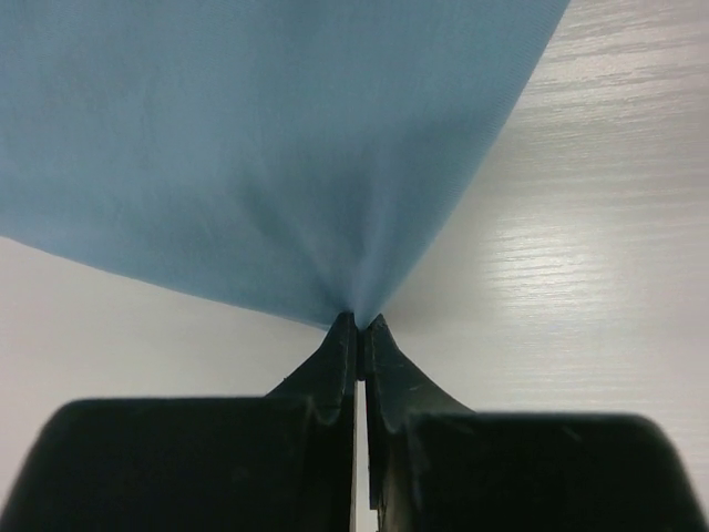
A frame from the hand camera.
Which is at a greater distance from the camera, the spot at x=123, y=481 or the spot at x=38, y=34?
the spot at x=38, y=34

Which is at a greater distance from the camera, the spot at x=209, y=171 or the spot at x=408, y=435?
the spot at x=209, y=171

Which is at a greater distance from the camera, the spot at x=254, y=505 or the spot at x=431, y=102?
the spot at x=431, y=102

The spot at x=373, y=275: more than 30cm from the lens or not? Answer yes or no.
no

